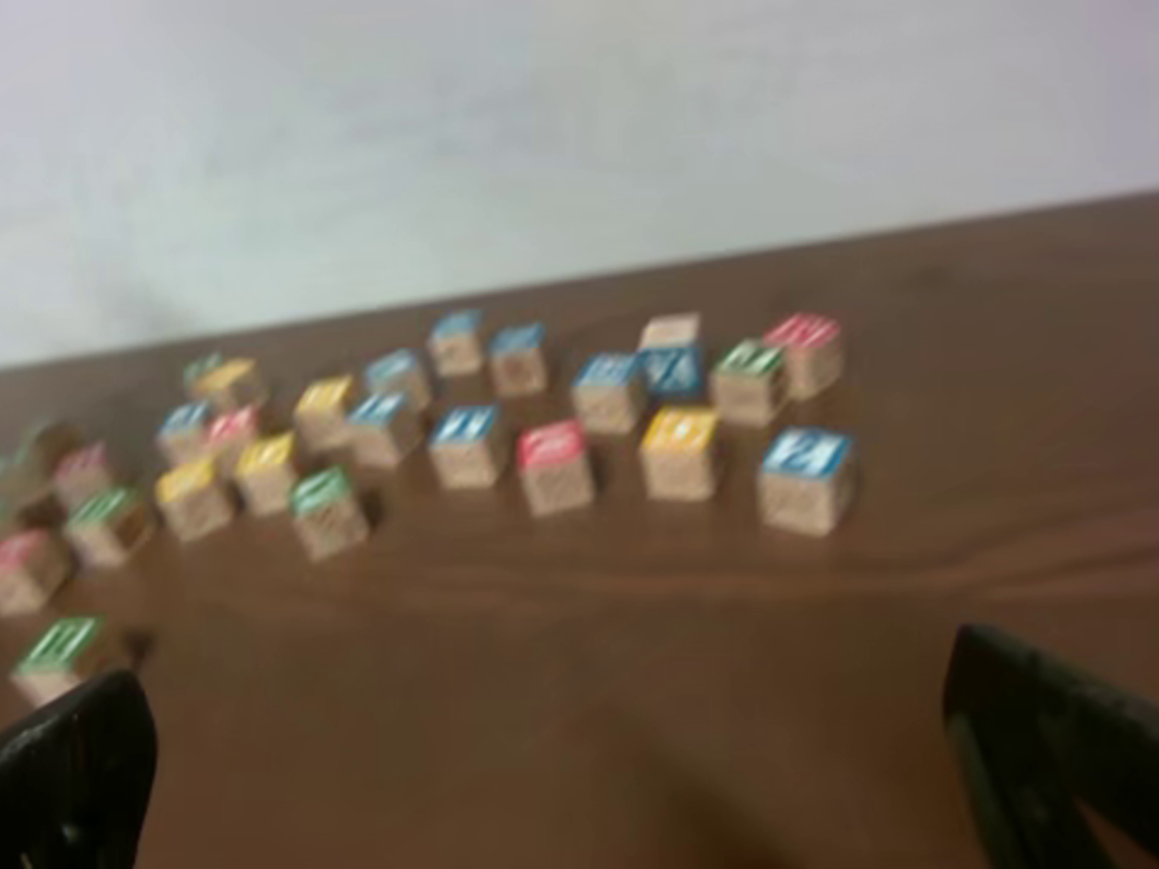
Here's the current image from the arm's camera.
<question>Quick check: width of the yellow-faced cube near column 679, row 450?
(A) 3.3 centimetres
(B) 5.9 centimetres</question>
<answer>(A)</answer>
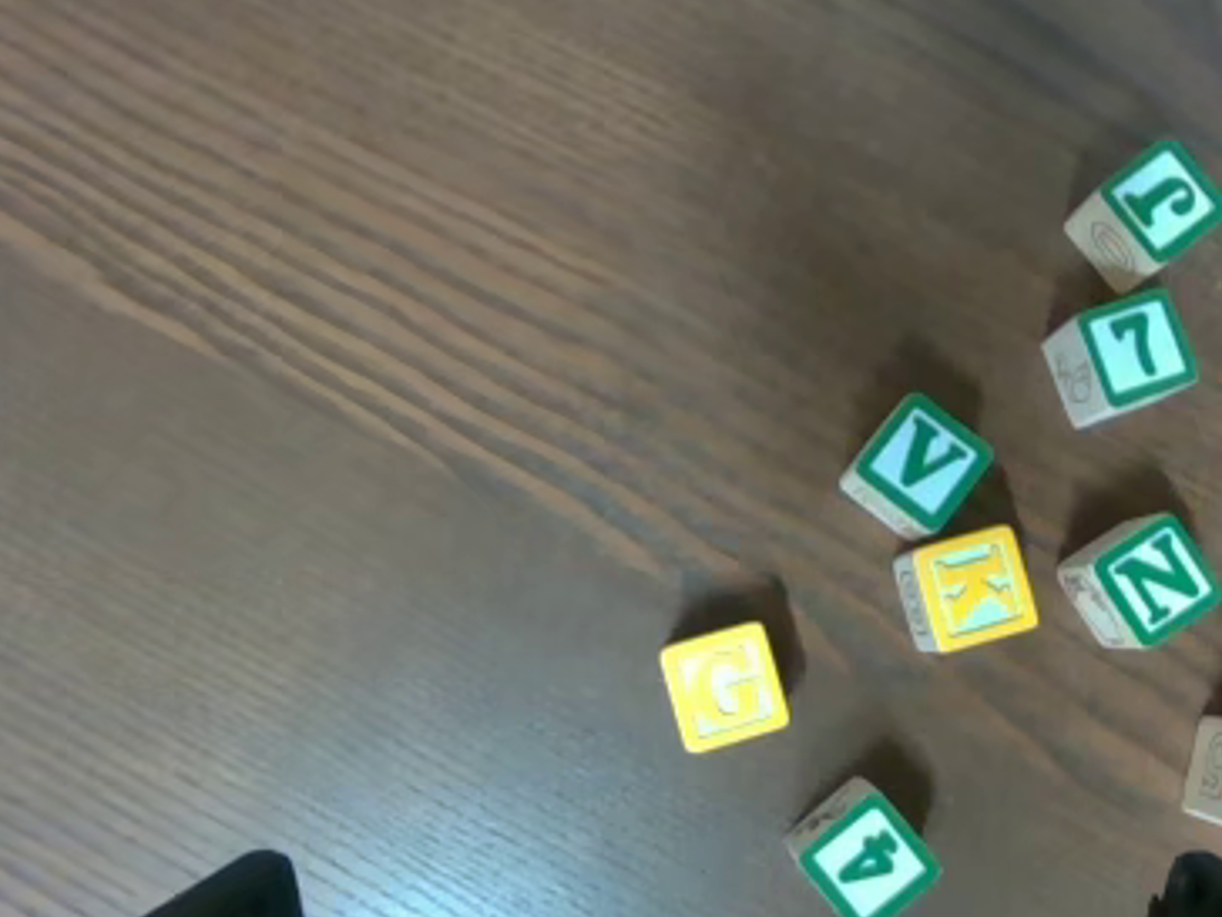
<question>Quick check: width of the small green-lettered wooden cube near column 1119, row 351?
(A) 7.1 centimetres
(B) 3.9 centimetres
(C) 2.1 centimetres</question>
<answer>(B)</answer>
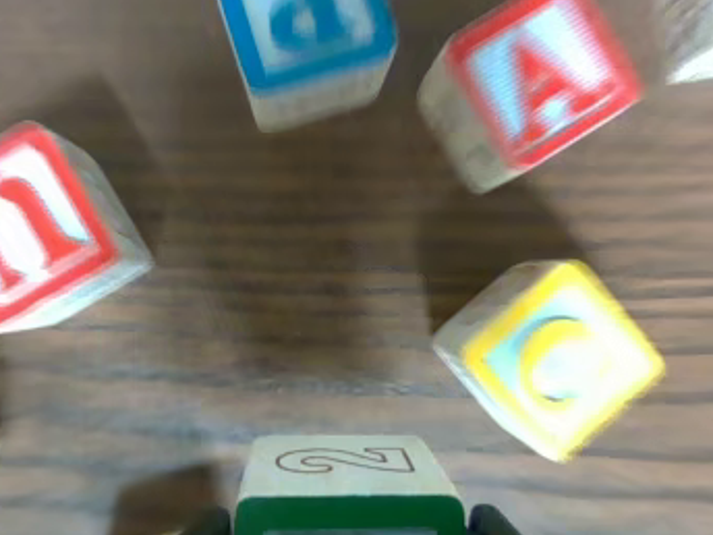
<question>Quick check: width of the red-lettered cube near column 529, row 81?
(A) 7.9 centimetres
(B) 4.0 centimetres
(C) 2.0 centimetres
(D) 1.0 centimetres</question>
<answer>(B)</answer>
